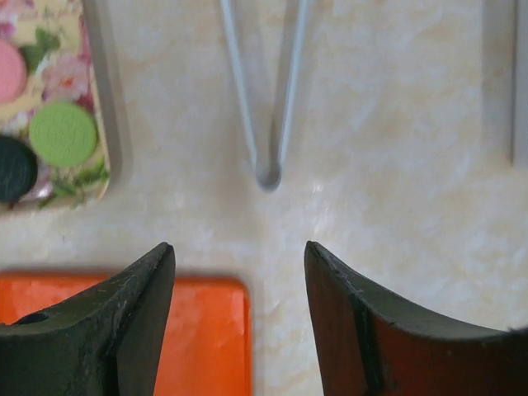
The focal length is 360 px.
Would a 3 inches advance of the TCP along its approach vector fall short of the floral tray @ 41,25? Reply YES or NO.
YES

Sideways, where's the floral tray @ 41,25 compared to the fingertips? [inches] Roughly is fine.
5 inches left

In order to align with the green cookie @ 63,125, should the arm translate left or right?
left

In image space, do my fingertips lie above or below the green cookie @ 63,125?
below

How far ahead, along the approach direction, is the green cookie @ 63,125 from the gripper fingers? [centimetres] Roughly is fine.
around 11 centimetres

